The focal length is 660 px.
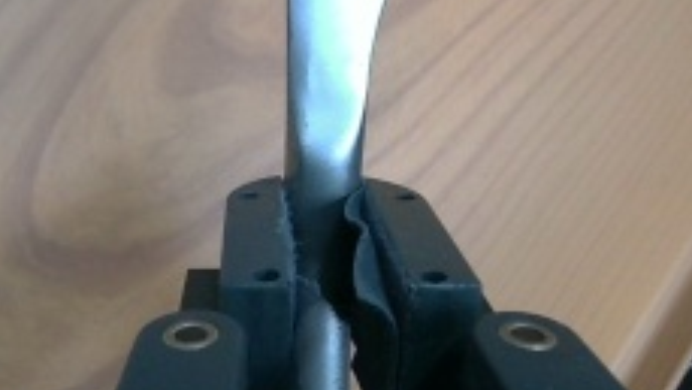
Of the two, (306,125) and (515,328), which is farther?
(306,125)

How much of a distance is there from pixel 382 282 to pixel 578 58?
134mm

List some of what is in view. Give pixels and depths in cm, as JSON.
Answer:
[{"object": "knife", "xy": [330, 83], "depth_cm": 9.9}]

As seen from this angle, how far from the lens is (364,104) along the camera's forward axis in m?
0.102

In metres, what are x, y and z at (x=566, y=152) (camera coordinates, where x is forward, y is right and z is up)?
(0.191, 0.060, 0.011)

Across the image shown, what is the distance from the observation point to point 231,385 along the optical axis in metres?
0.064

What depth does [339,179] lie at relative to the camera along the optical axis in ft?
0.333

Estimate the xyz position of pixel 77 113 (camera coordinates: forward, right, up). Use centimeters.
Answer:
(12.6, -5.3, 1.6)

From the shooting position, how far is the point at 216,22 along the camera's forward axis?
14.3 centimetres

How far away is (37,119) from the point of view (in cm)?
12.2

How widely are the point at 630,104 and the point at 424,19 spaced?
2.92 inches

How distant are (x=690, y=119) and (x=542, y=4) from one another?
0.214 feet

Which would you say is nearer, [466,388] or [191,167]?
[466,388]

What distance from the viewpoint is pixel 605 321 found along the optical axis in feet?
0.630

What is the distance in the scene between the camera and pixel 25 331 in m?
0.117

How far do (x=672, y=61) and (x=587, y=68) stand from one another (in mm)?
36

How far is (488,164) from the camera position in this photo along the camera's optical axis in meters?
0.177

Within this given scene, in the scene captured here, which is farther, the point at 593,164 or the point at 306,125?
the point at 593,164
